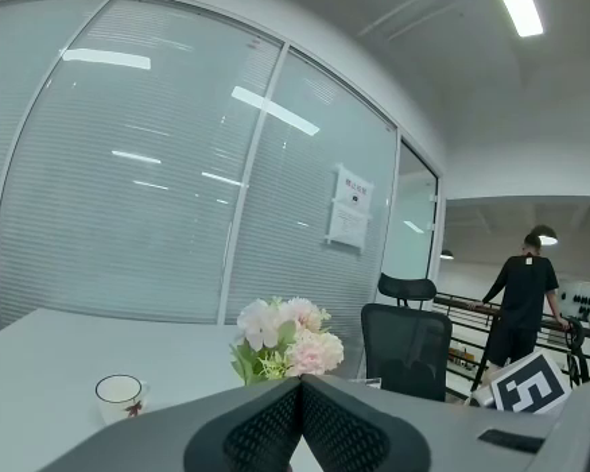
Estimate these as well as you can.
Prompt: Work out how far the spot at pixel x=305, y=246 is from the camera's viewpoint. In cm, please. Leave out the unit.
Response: 111.9

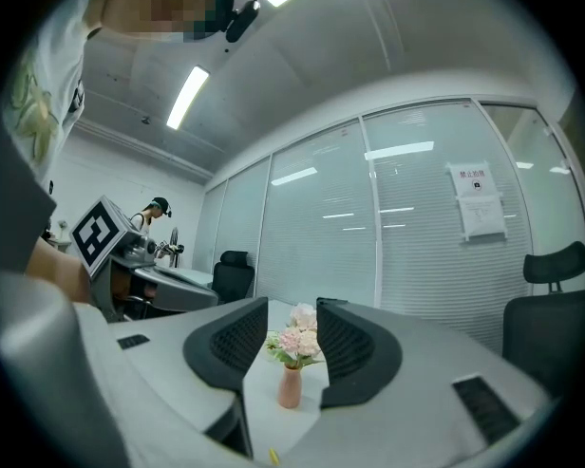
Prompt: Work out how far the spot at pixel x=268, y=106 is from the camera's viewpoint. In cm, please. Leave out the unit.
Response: 200.6

